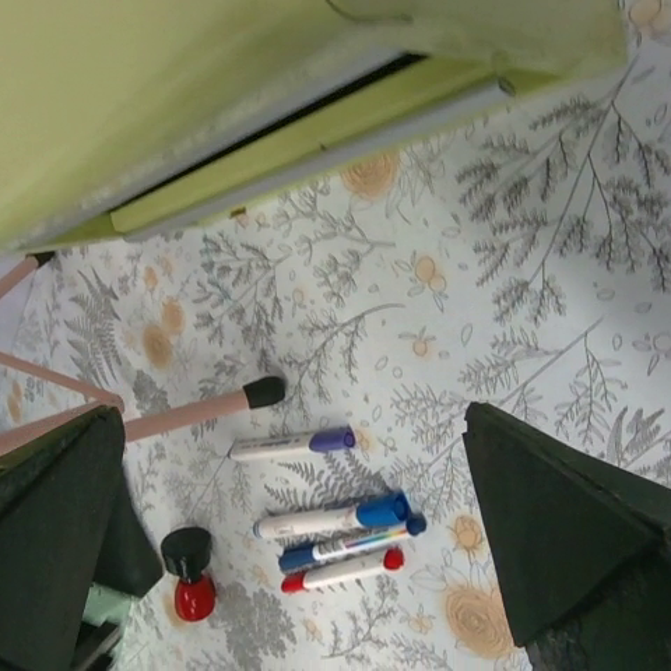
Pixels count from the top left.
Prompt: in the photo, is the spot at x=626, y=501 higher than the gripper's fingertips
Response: Nope.

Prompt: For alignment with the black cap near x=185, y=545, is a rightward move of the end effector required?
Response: Nope.

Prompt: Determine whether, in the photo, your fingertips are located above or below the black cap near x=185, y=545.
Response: In the photo, the fingertips are above the black cap near x=185, y=545.

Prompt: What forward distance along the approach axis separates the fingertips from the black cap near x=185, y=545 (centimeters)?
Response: Something like 11cm.

